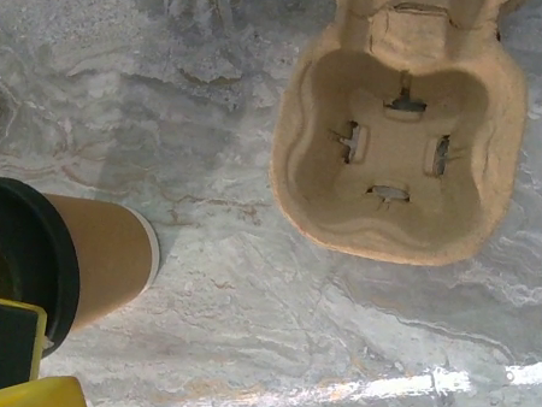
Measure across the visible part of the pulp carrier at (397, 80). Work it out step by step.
True size ≈ 9.9 cm
Endpoints: (298, 62), (525, 105)
Apparent size = √((525 − 298)² + (105 − 62)²) = 231 px
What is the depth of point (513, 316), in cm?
25.2
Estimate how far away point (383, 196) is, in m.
0.249
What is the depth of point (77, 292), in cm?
20.6
